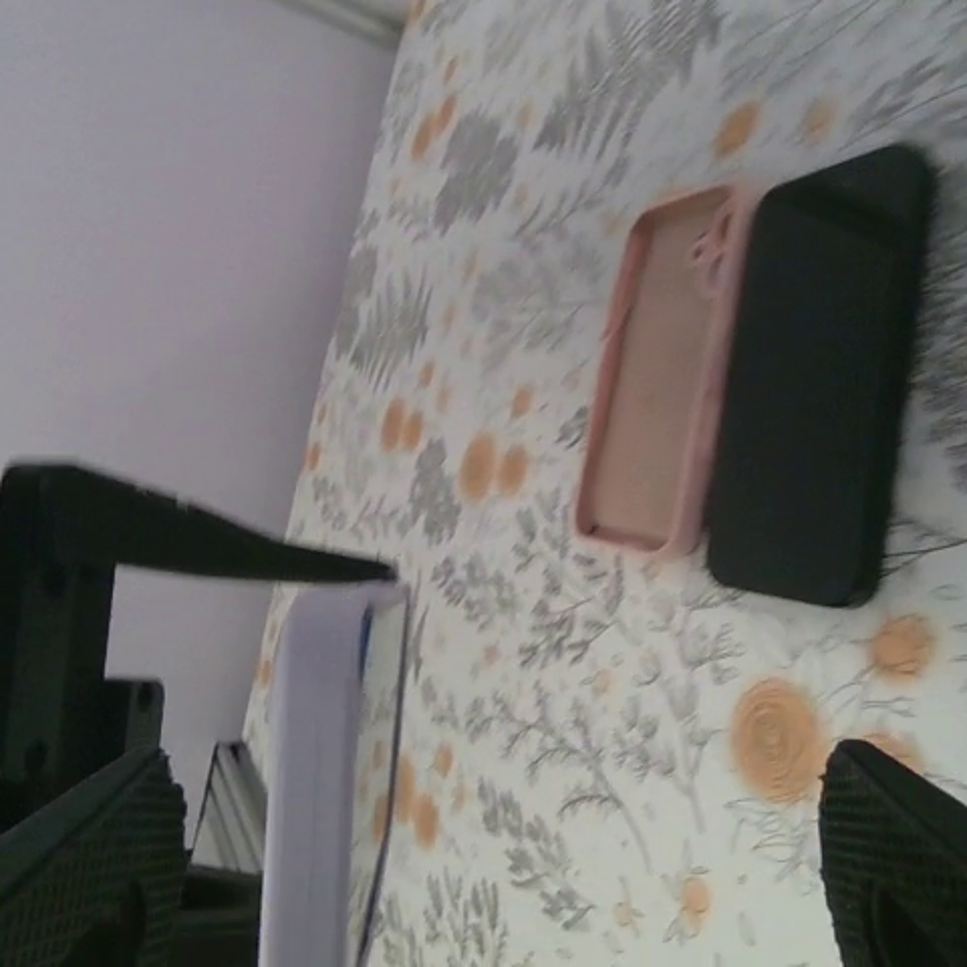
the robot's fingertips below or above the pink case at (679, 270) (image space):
below
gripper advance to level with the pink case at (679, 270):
11.8 inches
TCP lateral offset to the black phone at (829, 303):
right 4.1 inches
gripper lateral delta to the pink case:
right 2.7 inches
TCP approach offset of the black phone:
8.5 inches
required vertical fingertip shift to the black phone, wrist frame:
up 0.2 inches
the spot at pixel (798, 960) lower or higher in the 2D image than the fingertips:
lower
